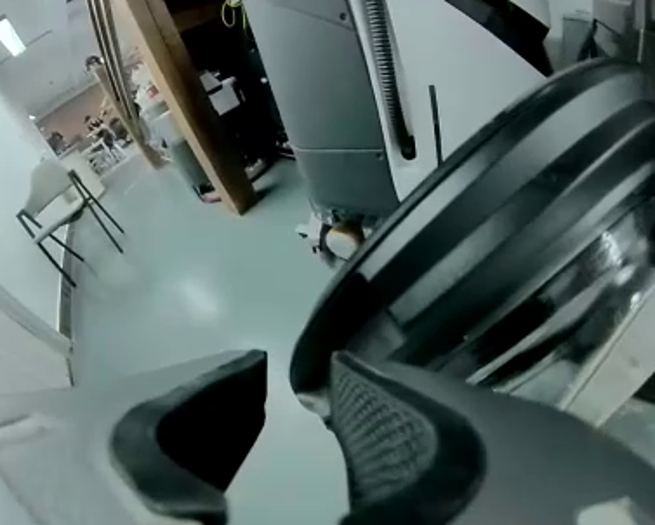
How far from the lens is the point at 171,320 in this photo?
1044 millimetres

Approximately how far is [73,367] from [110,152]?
12.324ft

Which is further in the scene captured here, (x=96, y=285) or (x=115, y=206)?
(x=115, y=206)

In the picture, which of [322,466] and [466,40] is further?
[322,466]

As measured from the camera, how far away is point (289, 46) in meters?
0.455

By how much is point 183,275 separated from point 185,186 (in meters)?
1.054

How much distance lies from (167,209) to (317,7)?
180.5 centimetres

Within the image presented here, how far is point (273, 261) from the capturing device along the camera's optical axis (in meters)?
1.094

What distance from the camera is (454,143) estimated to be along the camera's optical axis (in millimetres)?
476

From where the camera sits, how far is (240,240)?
4.074ft

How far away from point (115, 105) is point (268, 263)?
252.0cm

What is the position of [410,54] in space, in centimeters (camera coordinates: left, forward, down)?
(-15.9, 37.5, -36.2)

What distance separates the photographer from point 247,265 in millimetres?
1125

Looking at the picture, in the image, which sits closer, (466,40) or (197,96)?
(466,40)

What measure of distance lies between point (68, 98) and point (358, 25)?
526.2cm

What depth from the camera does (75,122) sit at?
282.1cm

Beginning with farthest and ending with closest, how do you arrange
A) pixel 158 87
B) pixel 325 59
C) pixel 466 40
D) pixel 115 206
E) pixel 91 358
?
pixel 115 206
pixel 91 358
pixel 158 87
pixel 325 59
pixel 466 40

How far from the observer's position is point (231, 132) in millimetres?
1336

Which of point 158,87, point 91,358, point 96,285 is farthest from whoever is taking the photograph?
point 96,285

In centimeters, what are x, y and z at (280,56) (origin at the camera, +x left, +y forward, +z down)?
(10.1, 48.8, -47.2)

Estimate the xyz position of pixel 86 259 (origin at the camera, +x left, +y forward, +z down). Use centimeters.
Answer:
(193.3, 163.5, 4.5)

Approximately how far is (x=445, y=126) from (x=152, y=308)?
4.477ft

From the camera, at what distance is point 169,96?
86.6 cm
